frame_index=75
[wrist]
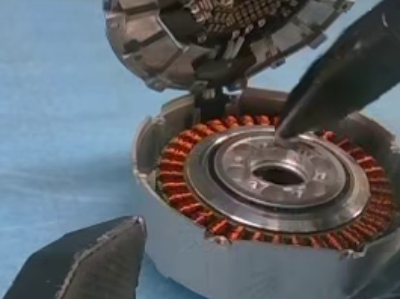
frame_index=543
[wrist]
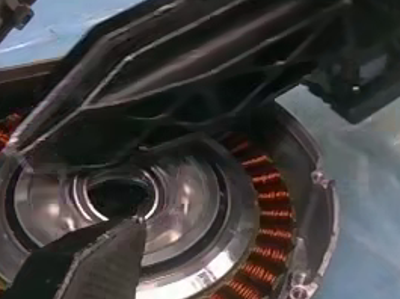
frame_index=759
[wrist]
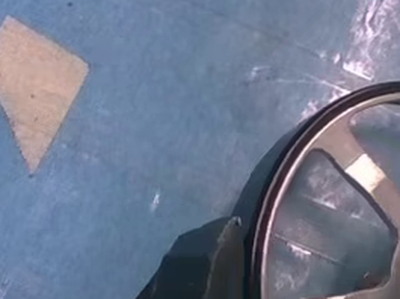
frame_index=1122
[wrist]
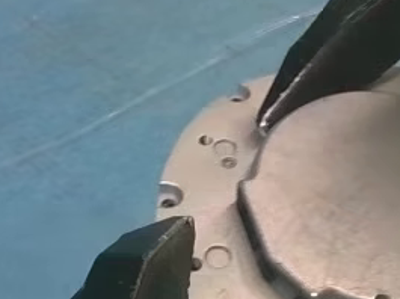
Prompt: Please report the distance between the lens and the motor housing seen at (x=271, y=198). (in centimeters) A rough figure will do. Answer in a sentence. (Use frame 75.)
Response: It's 18 cm away.

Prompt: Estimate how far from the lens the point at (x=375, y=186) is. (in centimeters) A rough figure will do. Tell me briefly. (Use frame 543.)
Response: 17 cm or so.

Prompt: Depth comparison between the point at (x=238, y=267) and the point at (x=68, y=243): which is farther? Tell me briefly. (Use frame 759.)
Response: Looks like the point at (x=68, y=243).

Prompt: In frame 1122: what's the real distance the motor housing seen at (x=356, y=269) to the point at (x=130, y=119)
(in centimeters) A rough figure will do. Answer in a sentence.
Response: It comes to 11 cm.

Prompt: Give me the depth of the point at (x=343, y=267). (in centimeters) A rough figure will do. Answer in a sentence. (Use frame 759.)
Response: It's 13 cm away.

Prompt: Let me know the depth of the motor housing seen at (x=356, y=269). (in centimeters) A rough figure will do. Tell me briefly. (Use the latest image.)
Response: Roughly 11 cm.

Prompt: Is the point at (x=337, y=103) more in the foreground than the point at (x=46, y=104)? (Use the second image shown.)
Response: no

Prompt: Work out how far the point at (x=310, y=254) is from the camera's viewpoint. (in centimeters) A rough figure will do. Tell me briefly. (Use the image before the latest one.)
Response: Approximately 13 cm.

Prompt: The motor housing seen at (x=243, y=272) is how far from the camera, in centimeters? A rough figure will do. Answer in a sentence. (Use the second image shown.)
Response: It's about 11 cm away.

